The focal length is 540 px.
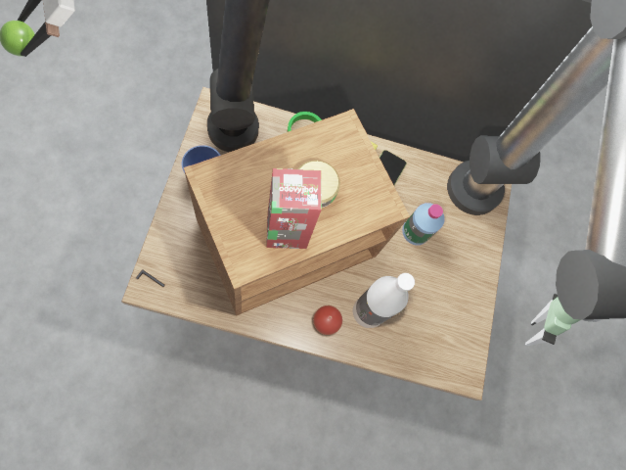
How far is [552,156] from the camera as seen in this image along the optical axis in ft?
7.879

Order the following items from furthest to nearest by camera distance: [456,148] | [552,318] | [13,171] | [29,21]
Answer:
[29,21], [13,171], [456,148], [552,318]

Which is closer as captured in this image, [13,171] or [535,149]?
[535,149]

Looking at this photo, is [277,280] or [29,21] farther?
[29,21]

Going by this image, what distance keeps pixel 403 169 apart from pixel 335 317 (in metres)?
0.429

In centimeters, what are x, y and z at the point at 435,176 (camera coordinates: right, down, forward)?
(31.1, -14.8, 136.5)

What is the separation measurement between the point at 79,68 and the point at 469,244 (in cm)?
180.1

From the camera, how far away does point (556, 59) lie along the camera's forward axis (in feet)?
3.665

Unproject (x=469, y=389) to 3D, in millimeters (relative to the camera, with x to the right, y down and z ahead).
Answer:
(352, 346, 1208)

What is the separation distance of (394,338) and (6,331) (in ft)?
4.726

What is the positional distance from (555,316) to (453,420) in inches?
46.16

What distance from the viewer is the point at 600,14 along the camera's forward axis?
79.0cm

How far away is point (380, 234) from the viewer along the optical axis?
1141 millimetres

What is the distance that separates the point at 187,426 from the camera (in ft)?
6.150

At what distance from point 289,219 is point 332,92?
0.700 metres

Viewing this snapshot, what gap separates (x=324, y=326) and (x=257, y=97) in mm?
720

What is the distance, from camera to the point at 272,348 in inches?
78.45

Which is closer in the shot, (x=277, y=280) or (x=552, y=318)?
(x=552, y=318)

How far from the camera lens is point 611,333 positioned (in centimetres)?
217.3

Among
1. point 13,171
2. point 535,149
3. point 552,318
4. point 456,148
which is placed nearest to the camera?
point 552,318

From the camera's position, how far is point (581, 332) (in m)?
2.159

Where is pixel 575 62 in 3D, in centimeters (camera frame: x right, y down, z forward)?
(42.8, -28.1, 87.7)

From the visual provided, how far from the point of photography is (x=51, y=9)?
85.6 centimetres
